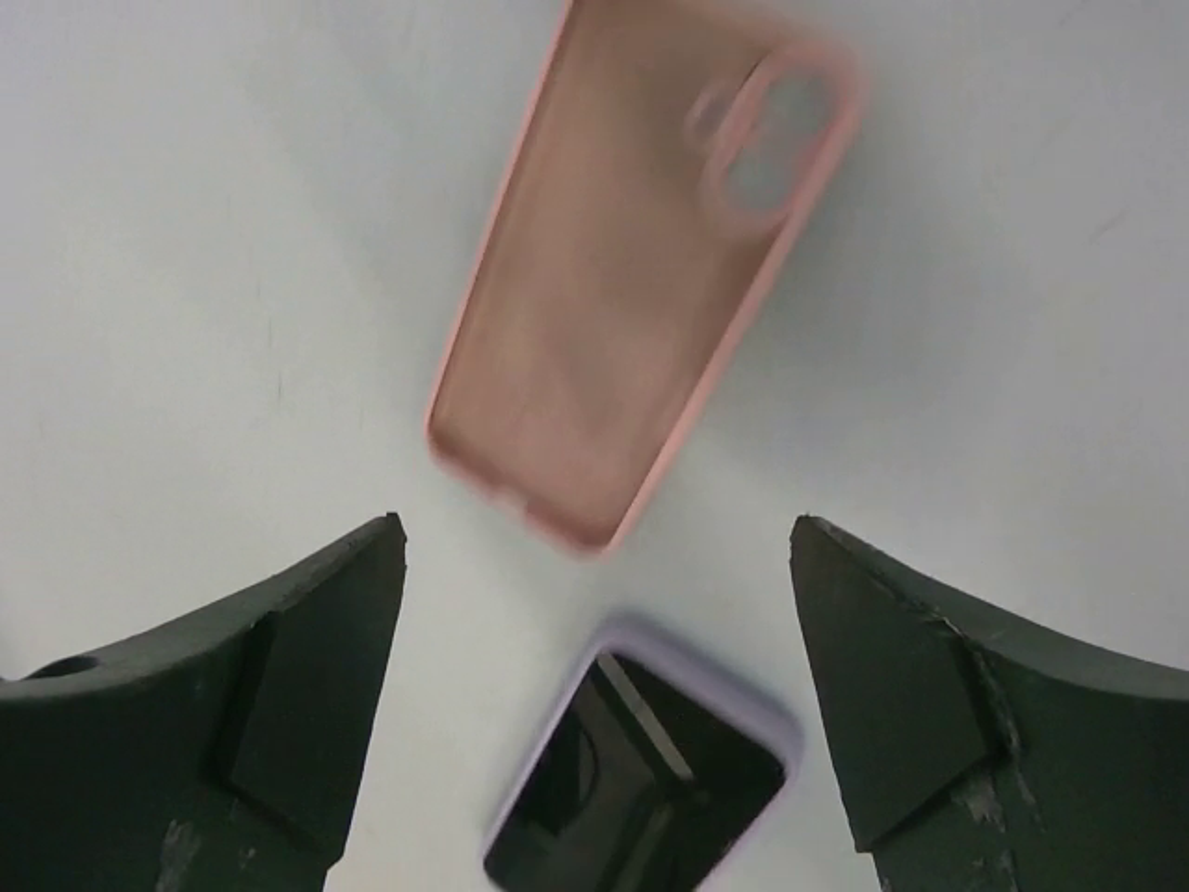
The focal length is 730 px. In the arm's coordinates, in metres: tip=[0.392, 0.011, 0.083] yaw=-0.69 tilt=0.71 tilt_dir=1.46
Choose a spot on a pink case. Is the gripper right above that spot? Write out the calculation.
Pink case: pixel (625, 274)
Where the gripper would land: (697, 445)
Error right in the image ≈ -0.020 m
Error up in the image ≈ 0.047 m
Image right, in the arm's axes = (cos(yaw), sin(yaw)) = (cos(-0.69), sin(-0.69)) = (0.771, -0.637)
Image up, in the arm's axes = (-sin(yaw), cos(yaw)) = (0.637, 0.771)
Move = error right × image right + error up × image up = -0.020 × (0.771, -0.637) + 0.047 × (0.637, 0.771) = (0.015, 0.049) m
Goal = tip + move = (0.392, 0.011) + (0.015, 0.049) = (0.407, 0.060) m
Distance to move = √(0.015² + 0.049²) = 0.051 m
Lined up (within 0.02 m)? 0.051 ≥ 0.02, so no
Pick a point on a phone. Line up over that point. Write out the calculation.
Phone: pixel (662, 757)
Where the gripper would land: (697, 445)
Error right in the image ≈ -0.006 m
Error up in the image ≈ -0.106 m
Image right, in the arm's axes = (cos(yaw), sin(yaw)) = (cos(-0.69), sin(-0.69)) = (0.771, -0.637)
Image up, in the arm's axes = (-sin(yaw), cos(yaw)) = (0.637, 0.771)
Move = error right × image right + error up × image up = -0.006 × (0.771, -0.637) + (-0.106) × (0.637, 0.771) = (-0.072, -0.078) m
Goal = tip + move = (0.392, 0.011) + (-0.072, -0.078) = (0.320, -0.067) m
Distance to move = √((-0.072)² + (-0.078)²) = 0.106 m
Lined up already (within 0.02 m)? 0.106 ≥ 0.02, so no
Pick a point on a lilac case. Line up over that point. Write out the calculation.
Lilac case: pixel (634, 636)
Where the gripper would land: (697, 445)
Error right in the image ≈ -0.019 m
Error up in the image ≈ -0.068 m
Image right, in the arm's axes = (cos(yaw), sin(yaw)) = (cos(-0.69), sin(-0.69)) = (0.771, -0.637)
Image up, in the arm's axes = (-sin(yaw), cos(yaw)) = (0.637, 0.771)
Move = error right × image right + error up × image up = -0.019 × (0.771, -0.637) + (-0.068) × (0.637, 0.771) = (-0.058, -0.040) m
Goal = tip + move = (0.392, 0.011) + (-0.058, -0.040) = (0.334, -0.029) m
Distance to move = √((-0.058)² + (-0.040)²) = 0.070 m
Lined up already (within 0.02 m)? 0.070 ≥ 0.02, so no
